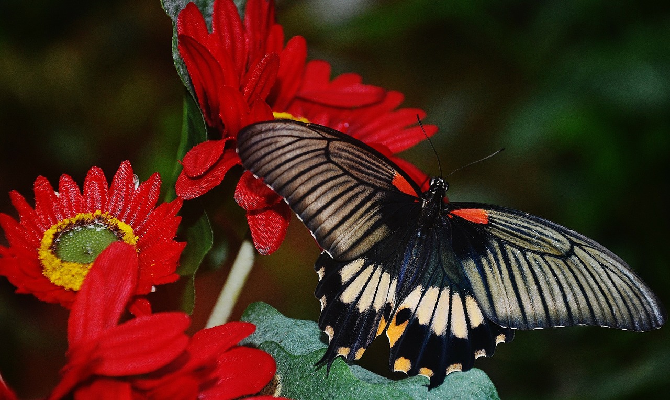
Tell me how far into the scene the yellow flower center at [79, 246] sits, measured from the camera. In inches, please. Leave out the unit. 9.9
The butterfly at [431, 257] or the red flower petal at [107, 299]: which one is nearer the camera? red flower petal
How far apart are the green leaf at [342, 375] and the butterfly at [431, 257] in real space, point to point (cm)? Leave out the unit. 7.2
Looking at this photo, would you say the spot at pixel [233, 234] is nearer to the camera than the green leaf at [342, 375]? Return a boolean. false
